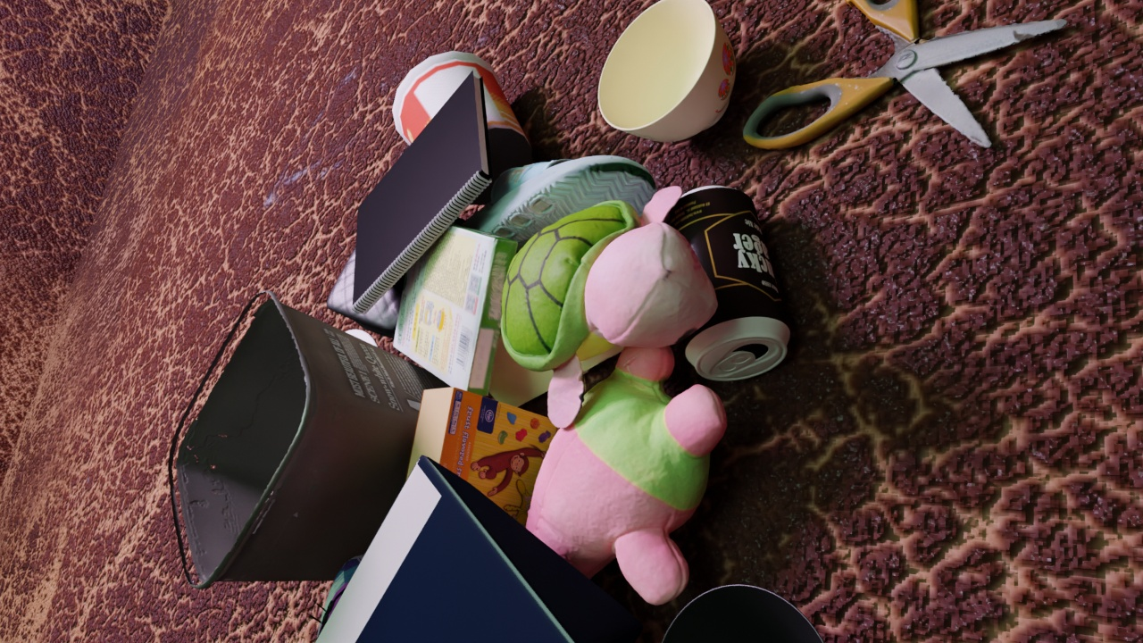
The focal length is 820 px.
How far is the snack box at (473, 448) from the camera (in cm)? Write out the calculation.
Endpoints: (416, 428), (539, 470)
Real size ≈ 10.4 cm
Apparent size = √((539 - 416)² + (470 - 428)²) = 130 px
Depth = focal length · real size / apparent size = 820 · 10.4 / 130 = 65.6 cm
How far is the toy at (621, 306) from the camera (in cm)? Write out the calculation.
Endpoints: (510, 356), (689, 243)
Real size ≈ 14.8 cm
Apparent size = √((689 - 510)² + (356 - 243)²) = 212 px
Depth = focal length · real size / apparent size = 820 · 14.8 / 212 = 57.2 cm
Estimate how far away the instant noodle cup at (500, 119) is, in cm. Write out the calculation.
Endpoints: (431, 56), (494, 180)
Real size ≈ 14.6 cm
Apparent size = √((494 - 431)² + (180 - 56)²) = 139 px
Depth = focal length · real size / apparent size = 820 · 14.6 / 139 = 86.1 cm
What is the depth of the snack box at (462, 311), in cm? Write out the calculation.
Endpoints: (468, 228), (438, 379)
Real size ≈ 13.6 cm
Apparent size = √((468 - 438)² + (379 - 228)²) = 154 px
Depth = focal length · real size / apparent size = 820 · 13.6 / 154 = 72.4 cm
